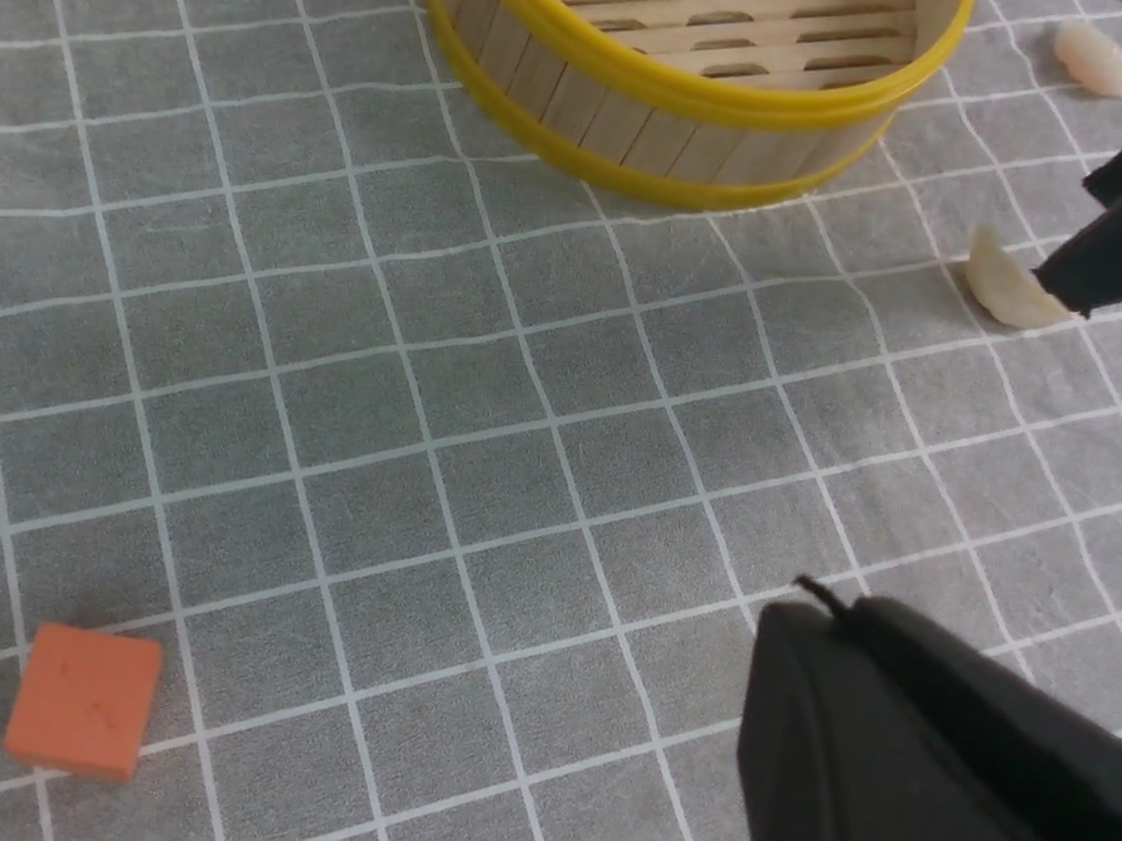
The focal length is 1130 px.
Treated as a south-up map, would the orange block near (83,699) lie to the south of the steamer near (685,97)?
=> No
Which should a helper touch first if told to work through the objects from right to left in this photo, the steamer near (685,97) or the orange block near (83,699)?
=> The steamer
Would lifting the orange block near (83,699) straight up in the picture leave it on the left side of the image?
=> Yes
